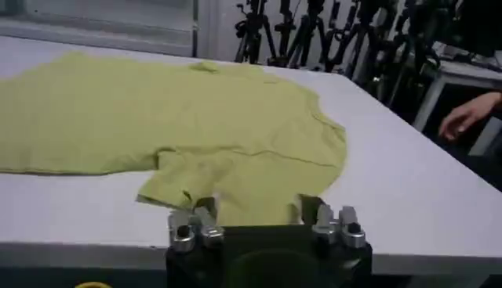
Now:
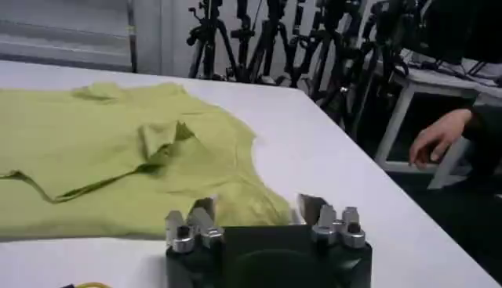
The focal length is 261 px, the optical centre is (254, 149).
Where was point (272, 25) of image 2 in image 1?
[311, 19]
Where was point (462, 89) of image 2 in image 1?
[493, 81]
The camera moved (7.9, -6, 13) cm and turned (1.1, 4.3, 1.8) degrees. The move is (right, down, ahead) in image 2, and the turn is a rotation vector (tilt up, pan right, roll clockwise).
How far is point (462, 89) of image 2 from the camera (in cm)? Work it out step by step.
Same point in image 1: (493, 81)
Lens distortion: small
Corrected for the turn = (493, 81) rotated by (-1.1, -4.3, -1.8) degrees = (456, 84)
Shift in x = 456 − 462 = -6 px, too small to triangulate
Depth by eye ≈ 118.3 cm
